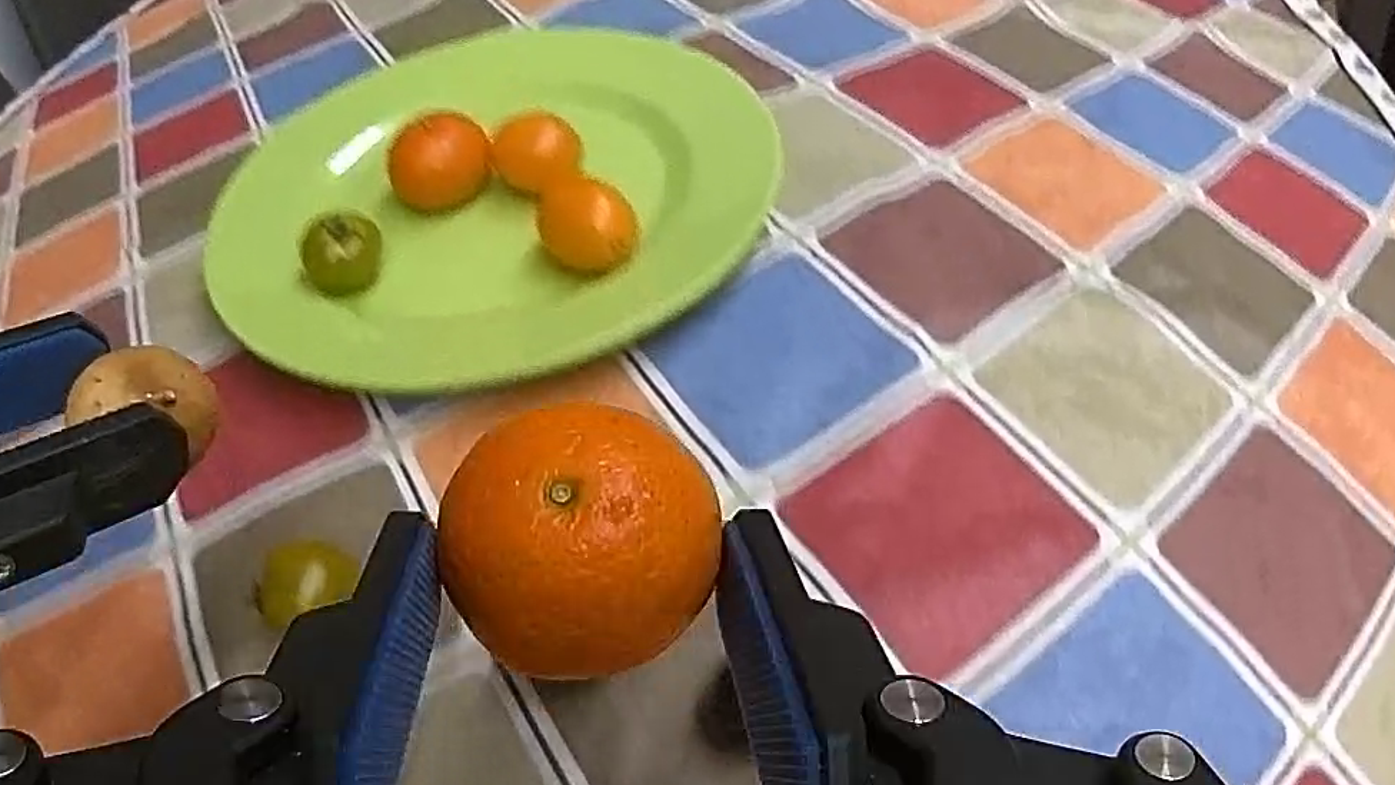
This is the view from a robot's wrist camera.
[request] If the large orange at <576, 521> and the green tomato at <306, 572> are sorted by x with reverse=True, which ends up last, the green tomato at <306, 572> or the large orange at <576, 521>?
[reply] The green tomato
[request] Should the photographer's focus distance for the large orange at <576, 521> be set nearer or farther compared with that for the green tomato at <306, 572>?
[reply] Nearer
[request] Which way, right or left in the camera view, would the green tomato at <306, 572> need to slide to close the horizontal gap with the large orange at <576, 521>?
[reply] Right
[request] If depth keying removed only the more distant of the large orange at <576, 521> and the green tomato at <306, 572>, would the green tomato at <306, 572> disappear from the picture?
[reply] Yes
